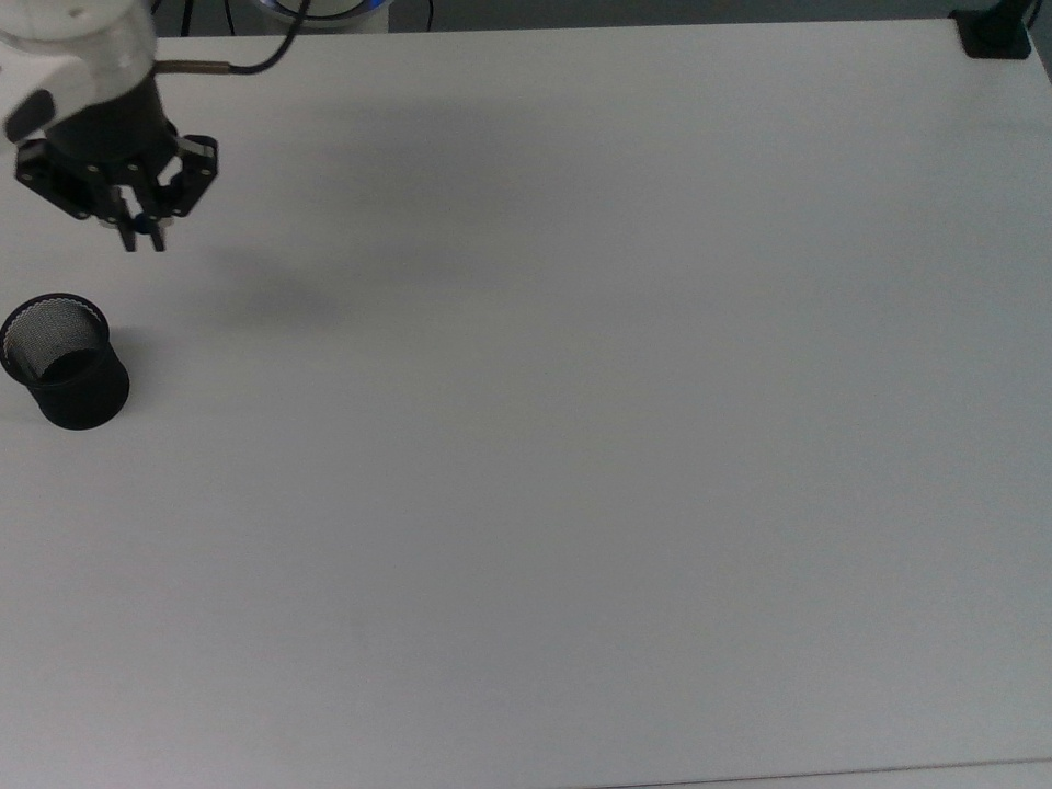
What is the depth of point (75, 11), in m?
0.49
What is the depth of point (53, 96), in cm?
52.1
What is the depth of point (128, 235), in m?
0.71
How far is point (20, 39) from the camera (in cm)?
50.2
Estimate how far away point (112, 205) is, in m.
0.67
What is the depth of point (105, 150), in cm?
58.5
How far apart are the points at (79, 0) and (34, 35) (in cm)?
3.3
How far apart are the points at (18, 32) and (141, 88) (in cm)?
8.4
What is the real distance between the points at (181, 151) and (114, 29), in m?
0.13
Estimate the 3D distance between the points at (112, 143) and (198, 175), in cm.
7.6
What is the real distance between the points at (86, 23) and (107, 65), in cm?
3.0
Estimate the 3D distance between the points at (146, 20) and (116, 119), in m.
0.06
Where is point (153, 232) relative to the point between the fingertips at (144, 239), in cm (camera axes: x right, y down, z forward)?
1.4, -0.1, -2.5
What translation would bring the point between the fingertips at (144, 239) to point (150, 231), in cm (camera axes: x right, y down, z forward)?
1.2, -0.1, -2.7
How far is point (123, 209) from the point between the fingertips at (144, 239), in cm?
3.6
